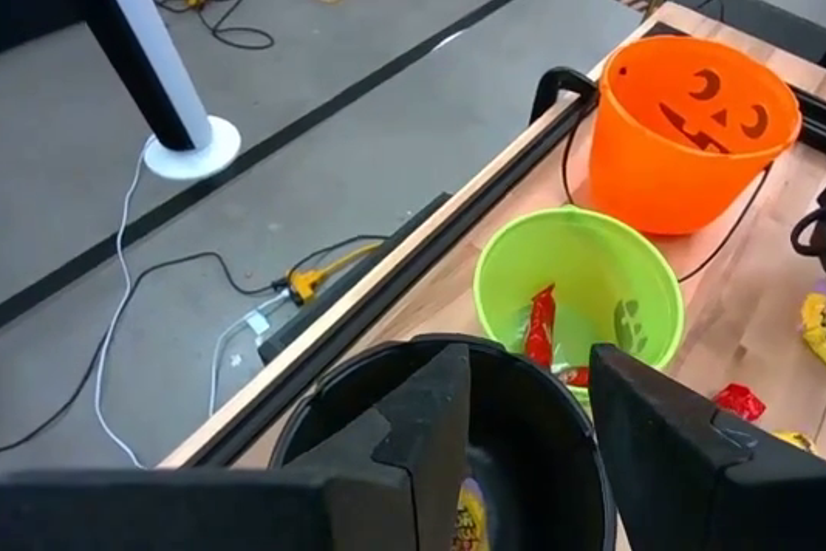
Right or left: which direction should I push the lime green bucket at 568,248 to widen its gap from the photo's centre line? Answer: Right.
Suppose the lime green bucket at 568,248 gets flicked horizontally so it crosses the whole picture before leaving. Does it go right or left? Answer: Left.
